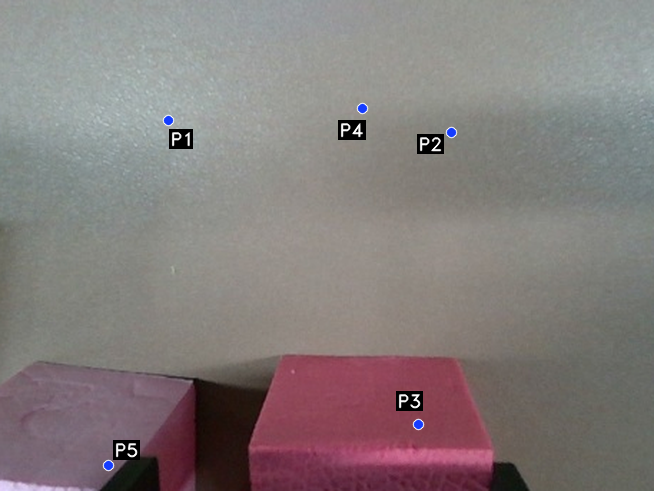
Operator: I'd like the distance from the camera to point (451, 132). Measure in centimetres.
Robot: 17.4
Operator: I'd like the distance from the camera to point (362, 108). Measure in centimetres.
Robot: 17.5
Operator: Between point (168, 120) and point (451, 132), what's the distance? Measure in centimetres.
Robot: 9.0
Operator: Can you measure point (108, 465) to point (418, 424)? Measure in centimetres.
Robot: 8.4
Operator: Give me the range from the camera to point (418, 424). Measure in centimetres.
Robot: 14.5
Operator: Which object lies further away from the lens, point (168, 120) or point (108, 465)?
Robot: point (168, 120)
